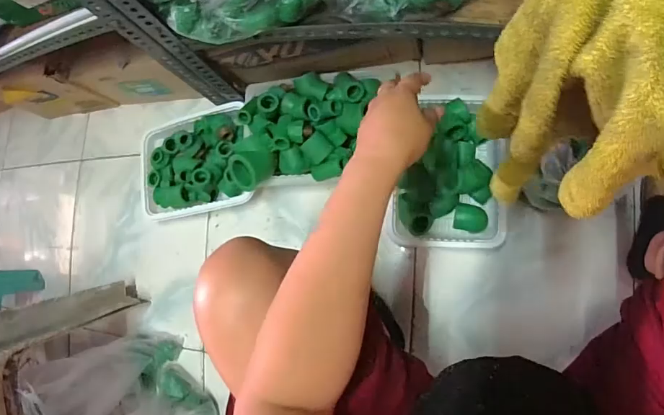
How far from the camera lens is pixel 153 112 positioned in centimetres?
96.8

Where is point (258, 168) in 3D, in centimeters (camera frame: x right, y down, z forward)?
(-13.3, -7.1, 79.4)

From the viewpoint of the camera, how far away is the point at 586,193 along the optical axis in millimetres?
279

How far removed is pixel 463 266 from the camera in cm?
74.5

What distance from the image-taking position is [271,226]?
84.7cm

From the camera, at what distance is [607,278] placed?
2.206 feet

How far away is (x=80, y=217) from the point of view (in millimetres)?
997

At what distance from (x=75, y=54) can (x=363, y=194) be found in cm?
75.0

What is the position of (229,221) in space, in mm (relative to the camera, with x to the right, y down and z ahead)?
(-203, 25, 870)

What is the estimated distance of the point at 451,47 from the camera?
74.1cm

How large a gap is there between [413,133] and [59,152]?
1043mm

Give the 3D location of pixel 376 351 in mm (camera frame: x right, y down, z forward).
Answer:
(41, 134, 397)

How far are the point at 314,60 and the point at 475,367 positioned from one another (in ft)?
1.834

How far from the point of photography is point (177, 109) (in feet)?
3.068

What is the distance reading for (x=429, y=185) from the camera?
72.6 cm
